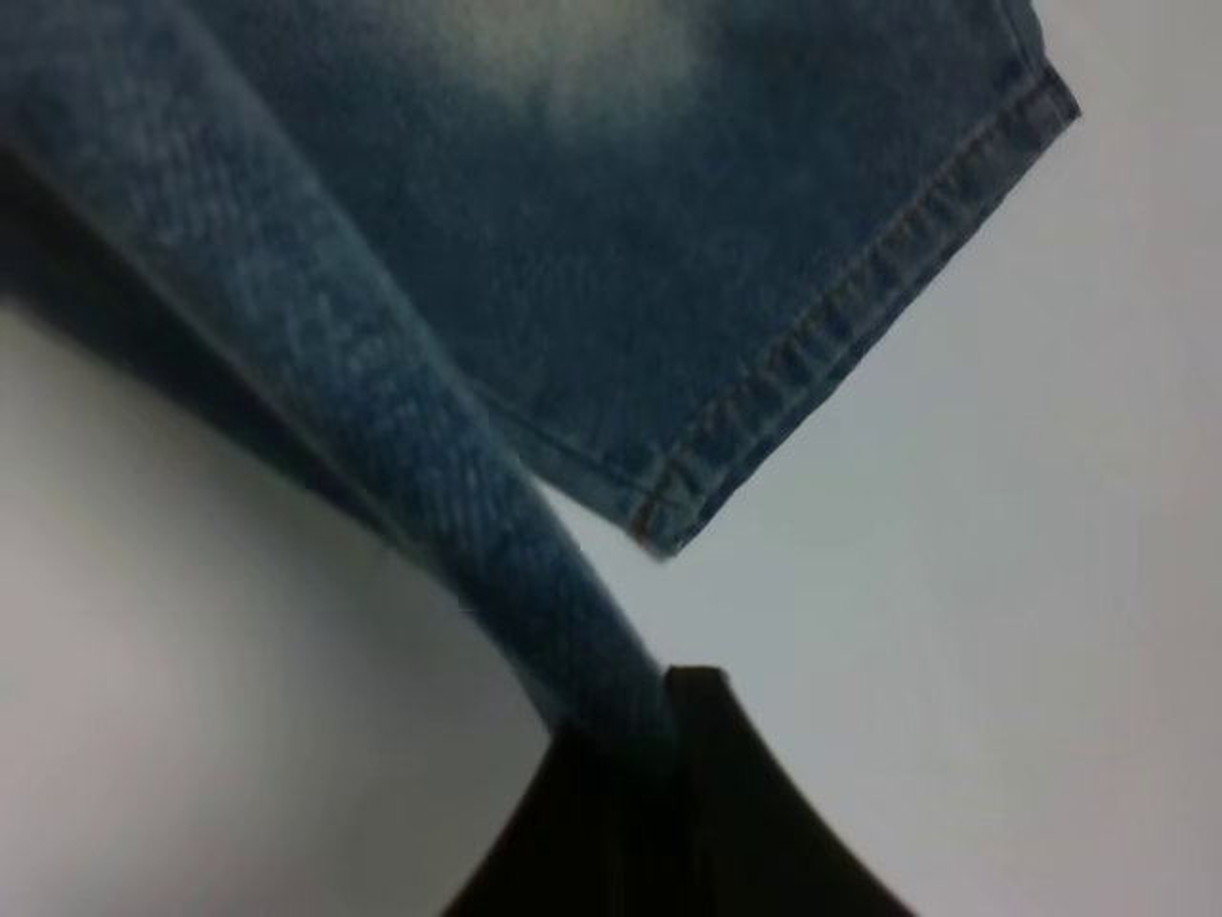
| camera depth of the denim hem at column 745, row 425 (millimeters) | 336 |
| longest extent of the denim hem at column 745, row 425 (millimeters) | 183 |
